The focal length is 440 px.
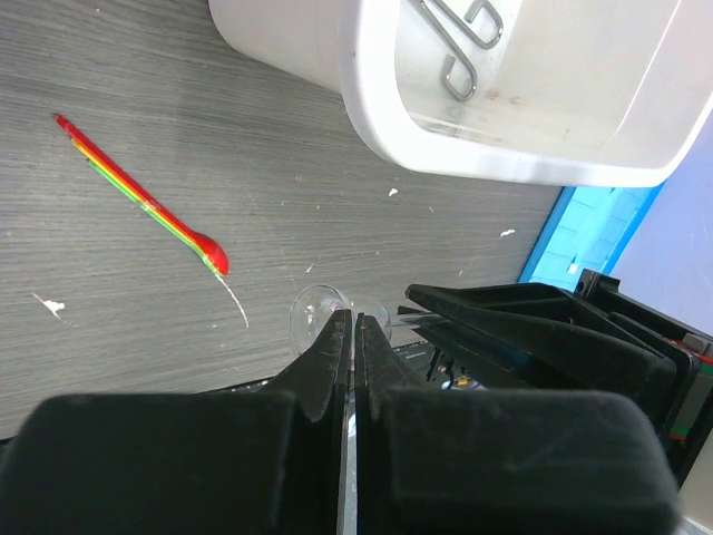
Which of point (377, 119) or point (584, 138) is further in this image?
point (584, 138)

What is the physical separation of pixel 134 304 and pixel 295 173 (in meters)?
0.15

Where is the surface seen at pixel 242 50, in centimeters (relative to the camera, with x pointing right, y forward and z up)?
(-6.7, 25.4, 12.8)

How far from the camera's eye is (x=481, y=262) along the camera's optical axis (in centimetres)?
56.9

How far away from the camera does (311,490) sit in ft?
0.20

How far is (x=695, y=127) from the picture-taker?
0.31m

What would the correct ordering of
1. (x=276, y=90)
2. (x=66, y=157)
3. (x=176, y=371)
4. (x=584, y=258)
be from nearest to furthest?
(x=66, y=157), (x=276, y=90), (x=176, y=371), (x=584, y=258)

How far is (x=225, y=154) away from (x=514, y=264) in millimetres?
465

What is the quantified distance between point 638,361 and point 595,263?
2.235 feet

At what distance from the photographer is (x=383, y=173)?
1.281ft

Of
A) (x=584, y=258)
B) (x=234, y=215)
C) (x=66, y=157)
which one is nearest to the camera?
(x=66, y=157)

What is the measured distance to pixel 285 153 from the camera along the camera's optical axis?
1.055ft

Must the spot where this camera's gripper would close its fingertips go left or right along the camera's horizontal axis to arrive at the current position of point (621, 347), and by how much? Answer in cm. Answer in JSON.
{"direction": "right", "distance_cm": 9.6}

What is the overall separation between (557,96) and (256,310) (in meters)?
0.32

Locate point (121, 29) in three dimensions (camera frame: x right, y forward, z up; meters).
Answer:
(-0.124, 0.228, 0.127)

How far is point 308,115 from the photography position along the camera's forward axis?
12.56 inches

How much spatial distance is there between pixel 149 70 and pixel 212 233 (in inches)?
4.42

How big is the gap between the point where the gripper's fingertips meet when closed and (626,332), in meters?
0.11

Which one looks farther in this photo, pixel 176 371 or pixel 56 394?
pixel 176 371

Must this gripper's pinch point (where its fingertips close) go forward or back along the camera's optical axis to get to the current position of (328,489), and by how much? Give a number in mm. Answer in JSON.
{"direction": "back", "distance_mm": 85}

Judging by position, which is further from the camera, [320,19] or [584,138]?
[584,138]

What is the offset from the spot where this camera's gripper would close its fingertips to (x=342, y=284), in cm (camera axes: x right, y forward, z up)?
(-1.1, 27.6, 0.2)

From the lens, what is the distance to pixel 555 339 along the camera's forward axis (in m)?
0.17

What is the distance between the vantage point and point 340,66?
127 mm

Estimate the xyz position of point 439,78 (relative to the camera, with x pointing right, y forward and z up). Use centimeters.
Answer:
(7.2, 37.6, 16.5)

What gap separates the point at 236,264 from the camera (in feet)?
1.11

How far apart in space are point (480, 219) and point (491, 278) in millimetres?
116
